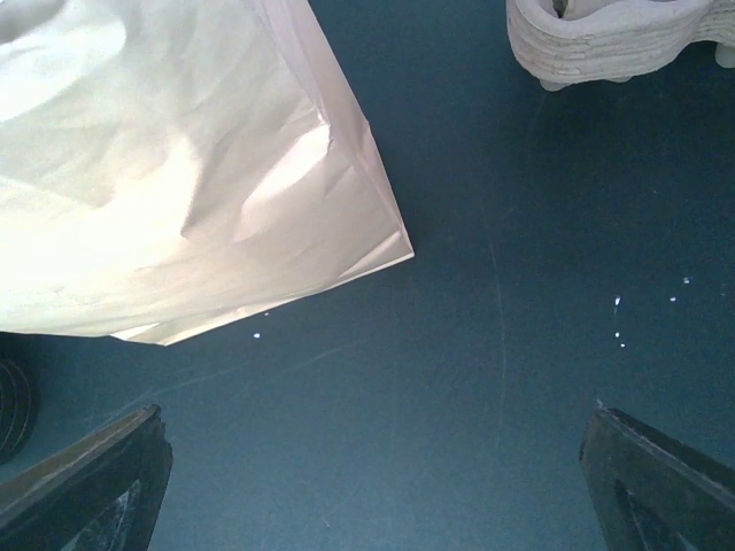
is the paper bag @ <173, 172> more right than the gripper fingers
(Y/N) N
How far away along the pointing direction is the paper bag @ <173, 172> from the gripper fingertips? Roughly 0.05 meters
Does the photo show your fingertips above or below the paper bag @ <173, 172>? Below
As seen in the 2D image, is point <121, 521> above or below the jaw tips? Below
